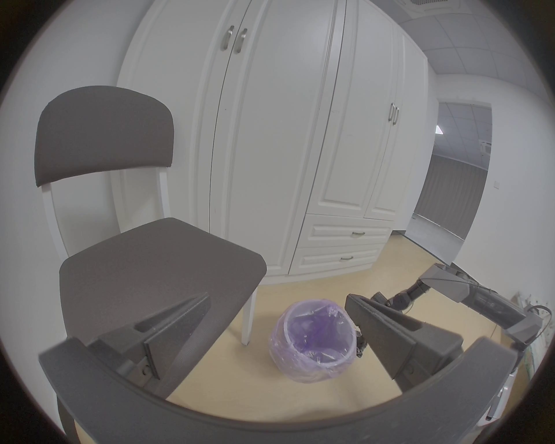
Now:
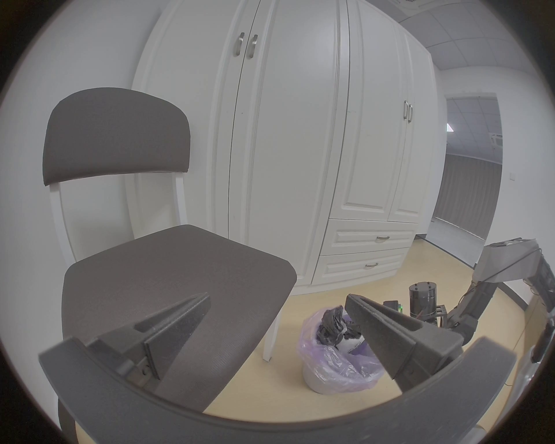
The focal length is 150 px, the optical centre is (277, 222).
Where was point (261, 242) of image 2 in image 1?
[241, 234]
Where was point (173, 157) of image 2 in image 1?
[157, 154]
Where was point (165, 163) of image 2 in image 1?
[149, 160]
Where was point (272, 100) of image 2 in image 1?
[256, 98]
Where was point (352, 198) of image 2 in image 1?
[330, 195]
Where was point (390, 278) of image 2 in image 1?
[366, 271]
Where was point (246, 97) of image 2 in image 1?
[231, 94]
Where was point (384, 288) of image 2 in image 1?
[359, 281]
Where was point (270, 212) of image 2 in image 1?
[249, 206]
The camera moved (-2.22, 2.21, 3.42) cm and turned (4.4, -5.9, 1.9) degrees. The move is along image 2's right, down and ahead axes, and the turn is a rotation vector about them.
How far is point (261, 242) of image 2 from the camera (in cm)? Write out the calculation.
Same point in image 1: (241, 234)
Lens distortion: small
Without the rotation = (241, 234) rotated by (-4.4, 5.9, -1.9) degrees = (257, 246)
Parallax in x = 257 - 261 = -4 px, too small to triangulate
Depth by eye: about 58.5 cm
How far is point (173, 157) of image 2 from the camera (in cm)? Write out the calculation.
Same point in image 1: (157, 154)
Lens distortion: too large to triangulate
Depth by eye: about 33.3 cm
